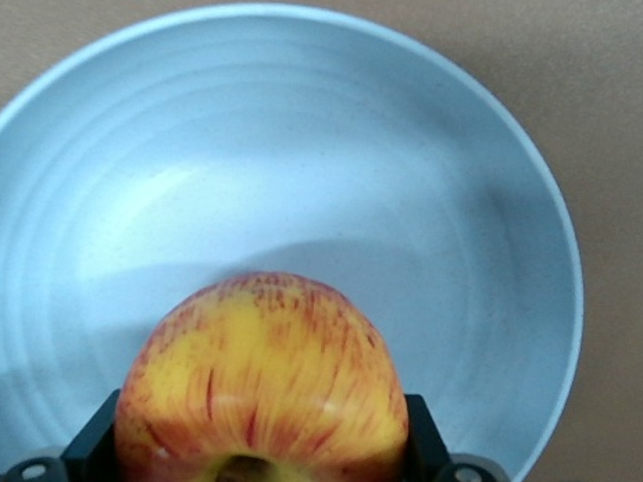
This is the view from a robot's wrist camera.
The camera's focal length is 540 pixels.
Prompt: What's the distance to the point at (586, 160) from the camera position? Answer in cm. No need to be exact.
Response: 18 cm.

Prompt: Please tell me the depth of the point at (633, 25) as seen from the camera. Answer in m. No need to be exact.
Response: 0.17 m.

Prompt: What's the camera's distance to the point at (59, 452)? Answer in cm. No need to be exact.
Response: 12 cm.

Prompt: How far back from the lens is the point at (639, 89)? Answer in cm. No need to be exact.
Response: 18 cm.

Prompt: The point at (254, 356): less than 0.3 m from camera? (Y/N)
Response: Y.

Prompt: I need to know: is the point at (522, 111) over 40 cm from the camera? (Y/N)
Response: N.

